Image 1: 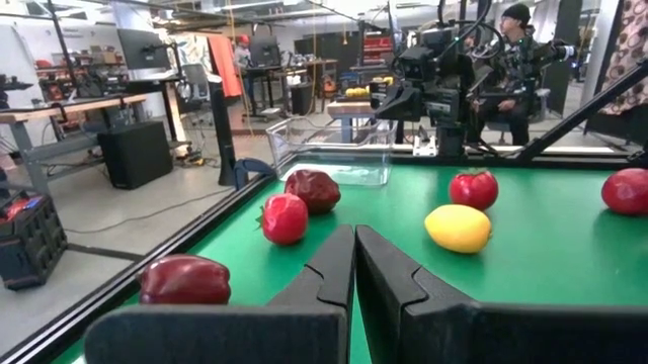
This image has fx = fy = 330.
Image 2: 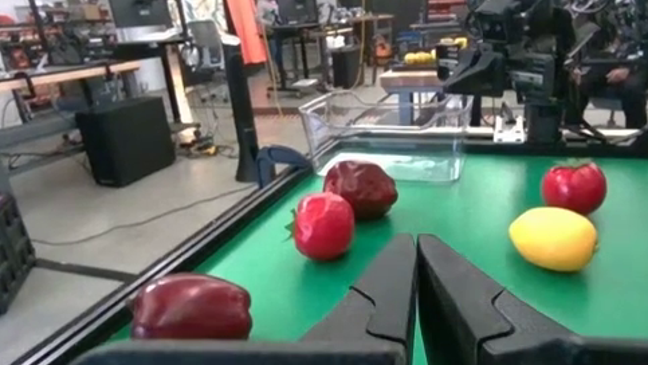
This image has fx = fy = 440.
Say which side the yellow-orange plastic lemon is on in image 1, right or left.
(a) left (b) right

b

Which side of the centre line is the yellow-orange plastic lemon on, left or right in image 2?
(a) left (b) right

b

